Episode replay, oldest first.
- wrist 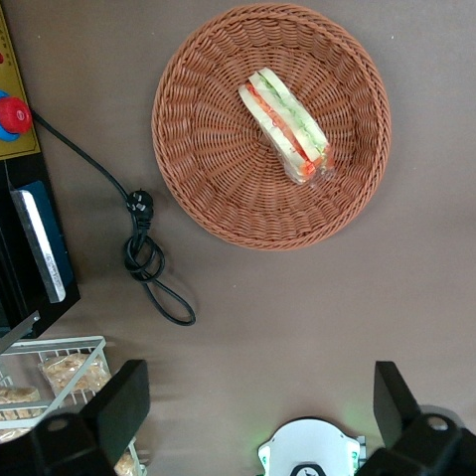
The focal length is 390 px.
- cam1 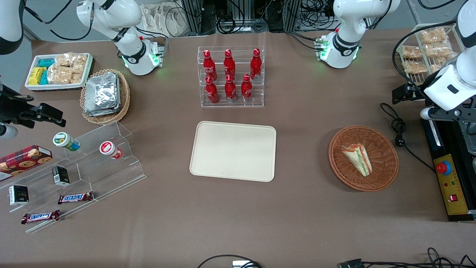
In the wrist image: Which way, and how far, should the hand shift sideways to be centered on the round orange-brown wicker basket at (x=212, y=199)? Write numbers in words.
left: ninety-seven millimetres
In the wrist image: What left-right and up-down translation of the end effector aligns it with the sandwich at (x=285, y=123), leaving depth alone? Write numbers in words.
right: six millimetres, then up: one hundred forty millimetres
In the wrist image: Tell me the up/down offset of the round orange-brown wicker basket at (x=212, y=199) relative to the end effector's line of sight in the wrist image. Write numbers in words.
up: fifty-one millimetres
